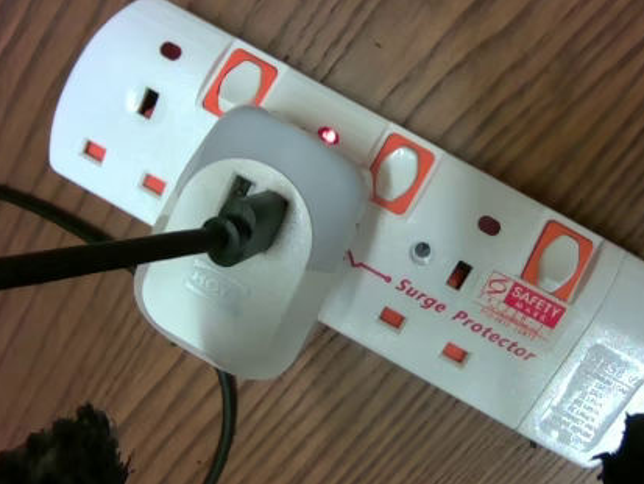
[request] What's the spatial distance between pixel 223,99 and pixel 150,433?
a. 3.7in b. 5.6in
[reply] b
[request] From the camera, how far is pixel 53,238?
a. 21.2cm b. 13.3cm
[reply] a
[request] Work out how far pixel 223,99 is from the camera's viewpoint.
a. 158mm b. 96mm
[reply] a
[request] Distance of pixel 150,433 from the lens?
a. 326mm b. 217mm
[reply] b
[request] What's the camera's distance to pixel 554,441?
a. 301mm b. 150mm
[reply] b
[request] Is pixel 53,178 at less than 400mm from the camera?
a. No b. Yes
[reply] b
